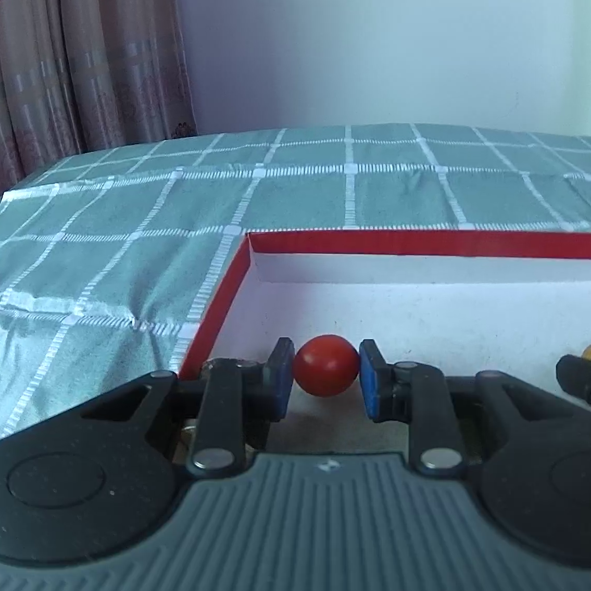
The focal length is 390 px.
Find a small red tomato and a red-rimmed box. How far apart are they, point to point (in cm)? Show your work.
Small red tomato: pixel (326, 366), depth ≈ 13.6 cm
Red-rimmed box: pixel (464, 302), depth ≈ 21.0 cm
Offset in the image plane ≈ 7.9 cm
Depth offset = 21.0 - 13.6 = 7.4 cm
Total distance = sqrt(offset in the image plane^2 + depth offset^2) = sqrt(7.9^2 + 7.4^2) = 10.8 cm
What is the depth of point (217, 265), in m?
0.256
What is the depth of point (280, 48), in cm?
97.7
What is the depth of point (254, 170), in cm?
38.6
